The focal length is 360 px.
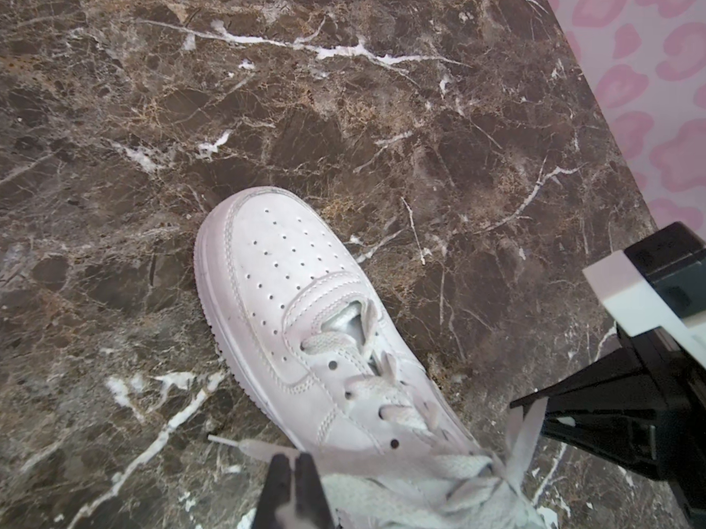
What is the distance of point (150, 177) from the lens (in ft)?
0.653

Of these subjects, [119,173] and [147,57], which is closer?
[119,173]

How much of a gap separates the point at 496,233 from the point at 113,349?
334 millimetres

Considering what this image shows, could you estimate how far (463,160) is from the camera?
369 millimetres

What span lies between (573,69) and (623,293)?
18.03 inches

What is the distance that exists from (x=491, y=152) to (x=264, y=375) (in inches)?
13.00

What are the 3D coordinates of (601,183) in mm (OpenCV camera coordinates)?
(302, -94, 511)

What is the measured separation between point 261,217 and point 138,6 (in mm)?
168

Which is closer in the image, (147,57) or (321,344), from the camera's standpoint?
(321,344)

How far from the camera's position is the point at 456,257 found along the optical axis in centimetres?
33.2

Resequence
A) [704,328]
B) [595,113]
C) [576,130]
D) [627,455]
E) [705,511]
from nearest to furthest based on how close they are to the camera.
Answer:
[704,328], [705,511], [627,455], [576,130], [595,113]

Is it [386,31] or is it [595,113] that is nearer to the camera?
[386,31]

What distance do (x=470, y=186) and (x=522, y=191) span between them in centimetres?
7.8

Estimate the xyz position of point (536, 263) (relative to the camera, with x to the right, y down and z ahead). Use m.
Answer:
(0.176, 0.000, 0.392)

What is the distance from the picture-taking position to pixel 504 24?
476mm

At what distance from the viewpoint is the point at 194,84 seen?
22.9 centimetres

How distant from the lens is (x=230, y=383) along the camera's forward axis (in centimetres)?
19.9

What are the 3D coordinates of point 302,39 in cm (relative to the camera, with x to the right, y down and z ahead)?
(-4.3, -17.3, 29.3)

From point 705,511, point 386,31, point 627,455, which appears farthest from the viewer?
point 386,31

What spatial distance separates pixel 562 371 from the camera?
374 millimetres

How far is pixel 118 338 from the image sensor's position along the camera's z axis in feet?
0.561

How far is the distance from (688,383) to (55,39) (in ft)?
1.340

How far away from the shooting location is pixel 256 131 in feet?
0.814
